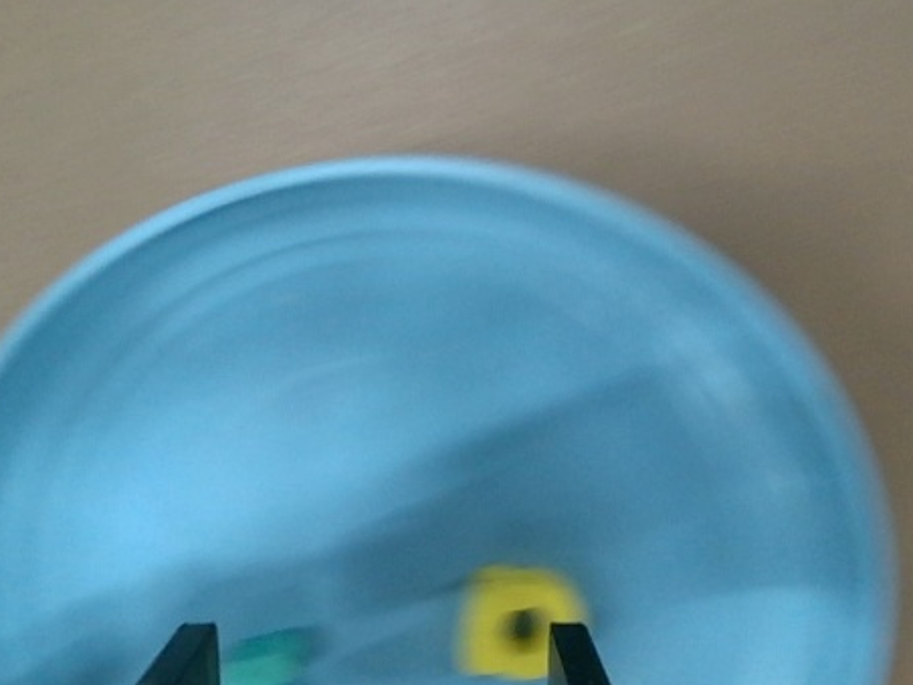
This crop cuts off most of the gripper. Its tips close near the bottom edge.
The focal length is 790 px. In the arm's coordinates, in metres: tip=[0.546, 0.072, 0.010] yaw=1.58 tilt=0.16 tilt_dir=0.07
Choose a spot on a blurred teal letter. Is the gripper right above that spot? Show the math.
Blurred teal letter: at (265, 675)
Spot straight below the gripper: (386, 628)
Offset right in the image ≈ -0.027 m
Offset up in the image ≈ -0.010 m
Image right, in the arm's axes = (cos(yaw), sin(yaw)) = (cos(1.58), sin(1.58)) = (-0.009, 1.000)
Image up, in the arm's axes = (-sin(yaw), cos(yaw)) = (-1.000, -0.009)
Move = offset right × image right + offset up × image up = -0.027 × (-0.009, 1.000) + (-0.010) × (-1.000, -0.009) = (0.010, -0.027) m
Goal = tip + move = (0.546, 0.072) + (0.010, -0.027) = (0.556, 0.045) m
Distance to move = √(0.010² + (-0.027)²) = 0.029 m
Lined up (within 0.02 m)? 0.029 ≥ 0.02, so no
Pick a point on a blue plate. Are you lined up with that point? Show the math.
Blue plate: at (386, 332)
Spot straight below the gripper: (386, 628)
Offset right in the image ≈ 0.002 m
Offset up in the image ≈ 0.067 m
Image right, in the arm's axes = (cos(yaw), sin(yaw)) = (cos(1.58), sin(1.58)) = (-0.009, 1.000)
Image up, in the arm's axes = (-sin(yaw), cos(yaw)) = (-1.000, -0.009)
Move = offset right × image right + offset up × image up = 0.002 × (-0.009, 1.000) + 0.067 × (-1.000, -0.009) = (-0.067, 0.001) m
Goal = tip + move = (0.546, 0.072) + (-0.067, 0.001) = (0.479, 0.073) m
Distance to move = √((-0.067)² + 0.001²) = 0.067 m
Lined up (within 0.02 m)? 0.067 ≥ 0.02, so no
